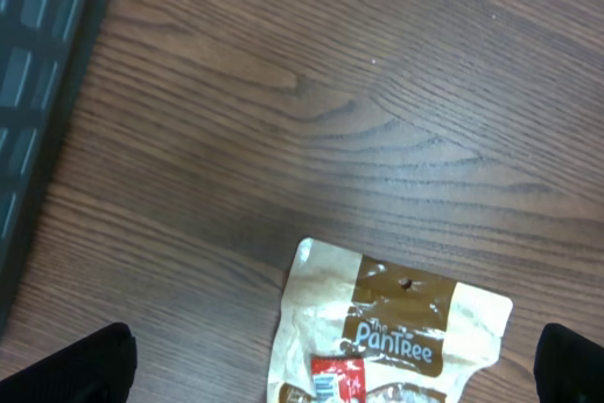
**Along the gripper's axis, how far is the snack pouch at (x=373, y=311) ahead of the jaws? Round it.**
13cm

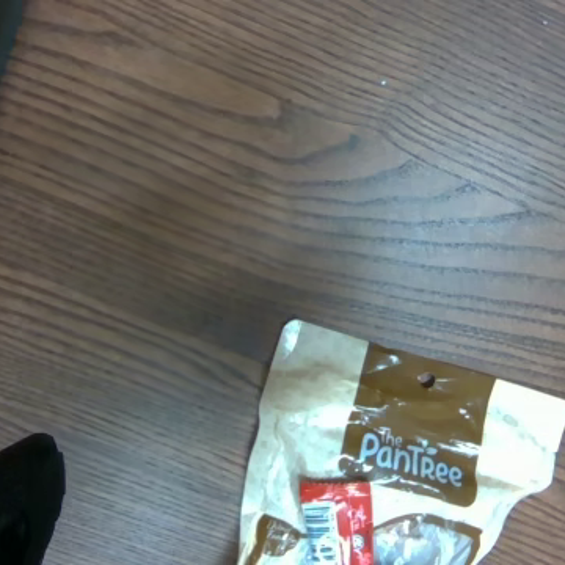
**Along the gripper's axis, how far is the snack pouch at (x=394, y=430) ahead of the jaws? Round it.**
12cm

